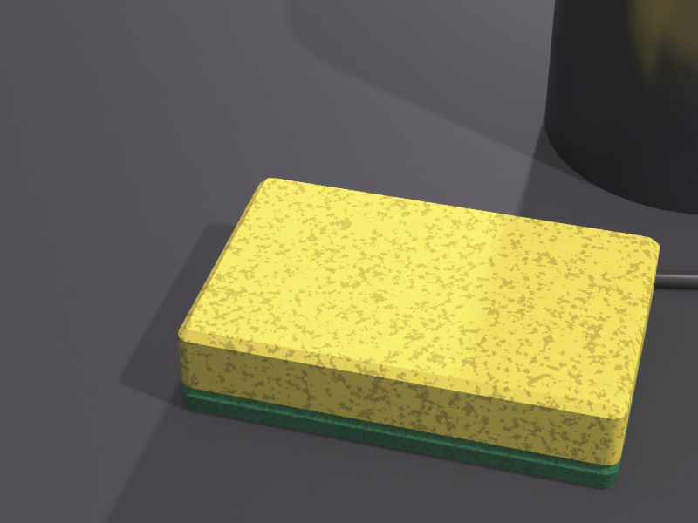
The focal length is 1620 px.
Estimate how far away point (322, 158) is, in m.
0.472
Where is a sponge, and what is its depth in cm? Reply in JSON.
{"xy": [425, 329], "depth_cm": 37.3}
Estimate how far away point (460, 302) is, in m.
0.381
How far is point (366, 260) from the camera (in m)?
0.394
